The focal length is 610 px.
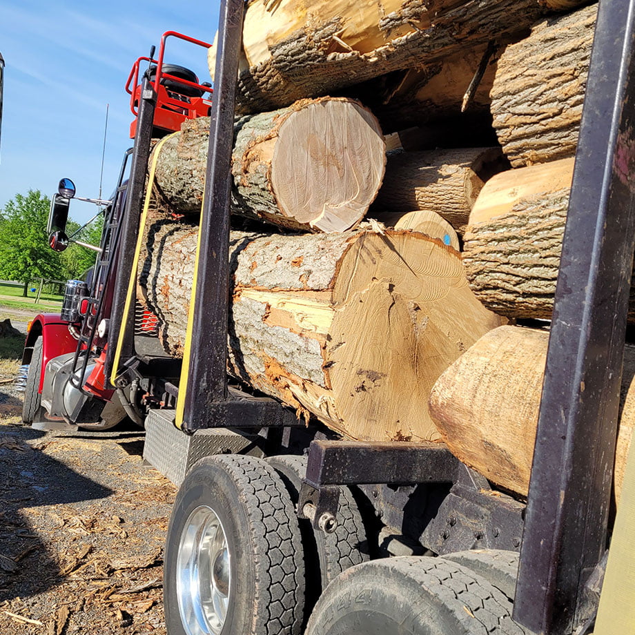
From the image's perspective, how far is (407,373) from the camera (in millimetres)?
2361

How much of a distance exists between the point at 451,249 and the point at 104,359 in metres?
2.97

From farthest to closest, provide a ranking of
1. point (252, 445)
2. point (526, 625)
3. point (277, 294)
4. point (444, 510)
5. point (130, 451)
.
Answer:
1. point (130, 451)
2. point (252, 445)
3. point (277, 294)
4. point (444, 510)
5. point (526, 625)

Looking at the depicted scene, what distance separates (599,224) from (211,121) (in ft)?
6.30

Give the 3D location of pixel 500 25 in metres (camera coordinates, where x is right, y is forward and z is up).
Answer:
(0.65, 2.17, 1.05)

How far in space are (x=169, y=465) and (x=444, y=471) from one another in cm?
188

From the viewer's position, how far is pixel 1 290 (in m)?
43.3

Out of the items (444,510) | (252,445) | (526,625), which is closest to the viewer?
(526,625)

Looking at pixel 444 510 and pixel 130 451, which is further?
pixel 130 451

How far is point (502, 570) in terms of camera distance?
1645 millimetres

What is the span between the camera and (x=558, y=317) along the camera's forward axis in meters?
1.26

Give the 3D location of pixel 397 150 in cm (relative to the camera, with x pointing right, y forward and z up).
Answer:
(46, 346, 95)

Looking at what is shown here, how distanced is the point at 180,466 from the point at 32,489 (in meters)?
2.04

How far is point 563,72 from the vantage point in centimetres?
187

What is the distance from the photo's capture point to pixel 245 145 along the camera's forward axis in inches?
113

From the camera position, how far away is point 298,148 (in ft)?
8.95

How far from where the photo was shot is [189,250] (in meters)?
3.43

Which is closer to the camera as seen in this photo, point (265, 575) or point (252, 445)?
point (265, 575)

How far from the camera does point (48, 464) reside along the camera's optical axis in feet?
17.4

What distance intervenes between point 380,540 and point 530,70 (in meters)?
1.85

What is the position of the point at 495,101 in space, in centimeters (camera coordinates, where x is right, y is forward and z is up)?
(62, 209, 75)

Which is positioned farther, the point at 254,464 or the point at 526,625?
the point at 254,464

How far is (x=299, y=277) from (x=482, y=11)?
1.16 metres
